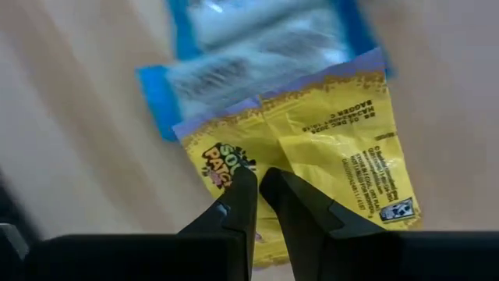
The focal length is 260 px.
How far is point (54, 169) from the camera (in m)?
0.14
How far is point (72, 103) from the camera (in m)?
0.13
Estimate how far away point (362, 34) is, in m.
0.08
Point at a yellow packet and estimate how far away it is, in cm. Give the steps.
Location: (328, 113)
Edge pixels: (291, 164), (397, 138)
Size in the image = sqrt((397 - 291)**2 + (164 - 138)**2) = 109 px
Actual size ~ 3.8 cm
Distance from the camera = focal length * actual size / size in the image = 260 * 3.8 / 109 = 9.1 cm
